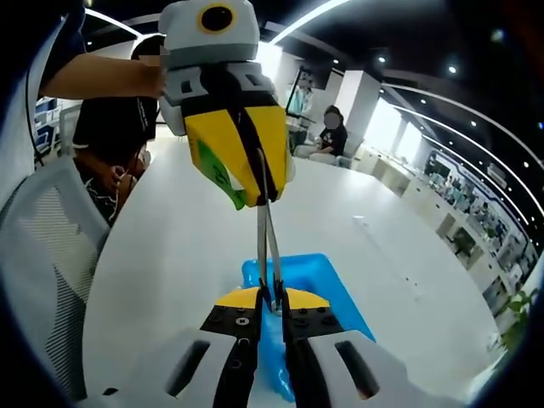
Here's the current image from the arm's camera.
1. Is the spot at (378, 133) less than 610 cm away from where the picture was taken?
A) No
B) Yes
B
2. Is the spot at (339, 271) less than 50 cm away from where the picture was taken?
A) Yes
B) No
A
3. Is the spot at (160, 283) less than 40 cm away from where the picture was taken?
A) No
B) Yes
B
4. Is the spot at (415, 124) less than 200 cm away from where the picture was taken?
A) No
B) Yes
A
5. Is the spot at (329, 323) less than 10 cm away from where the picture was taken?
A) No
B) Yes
B
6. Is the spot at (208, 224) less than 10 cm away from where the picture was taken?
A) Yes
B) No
B
